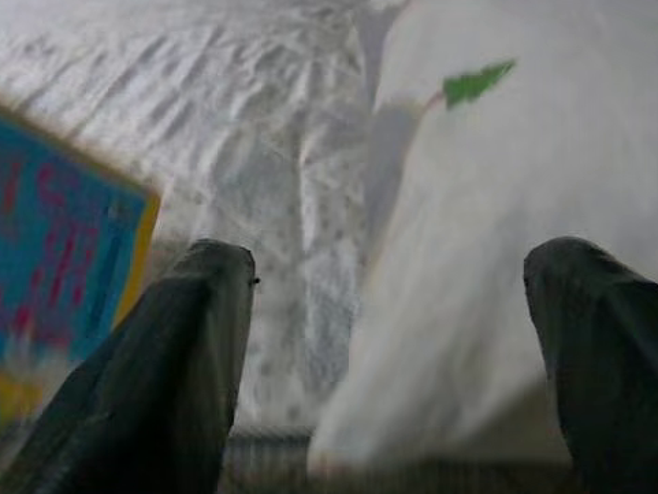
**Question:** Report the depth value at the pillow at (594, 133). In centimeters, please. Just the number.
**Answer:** 24.5

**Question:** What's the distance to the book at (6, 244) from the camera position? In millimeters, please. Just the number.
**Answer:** 307

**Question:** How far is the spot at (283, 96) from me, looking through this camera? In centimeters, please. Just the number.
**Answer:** 61.8

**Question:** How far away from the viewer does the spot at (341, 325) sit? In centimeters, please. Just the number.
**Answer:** 35.0

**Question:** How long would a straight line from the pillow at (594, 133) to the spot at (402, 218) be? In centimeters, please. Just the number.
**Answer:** 9.5

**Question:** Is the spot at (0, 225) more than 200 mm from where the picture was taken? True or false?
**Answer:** true

